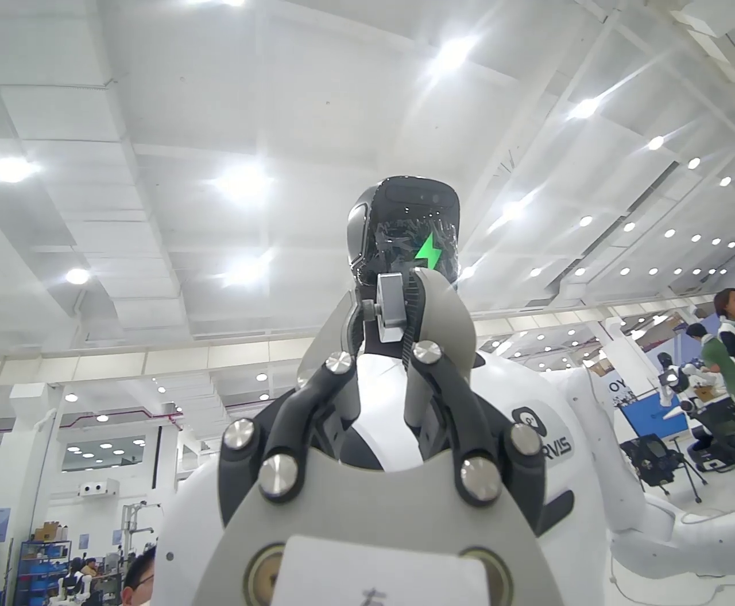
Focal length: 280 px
[request] Quick sanity check: the spot at (131, 66) more than 1 m out from the camera?
[reply] yes
[request] Quick sanity check: the spot at (240, 272) more than 2 m out from the camera?
[reply] yes
[request] Quick sanity check: the spot at (503, 140) more than 2 m out from the camera?
[reply] yes
[request] Quick sanity check: the spot at (109, 428) more than 12 m out from the camera?
[reply] no
[request] Quick sanity check: the spot at (524, 350) more than 3 m out from the camera?
[reply] yes
[request] Quick sanity check: the spot at (544, 197) more than 6.7 m out from the camera?
[reply] no
[request] Depth reading at the spot at (211, 163)? (in metres)
[reply] 2.86 m
[request] Roughly how far is the spot at (503, 140) from the spot at (211, 163) in the actual scene? (in metres)
[reply] 3.45 m
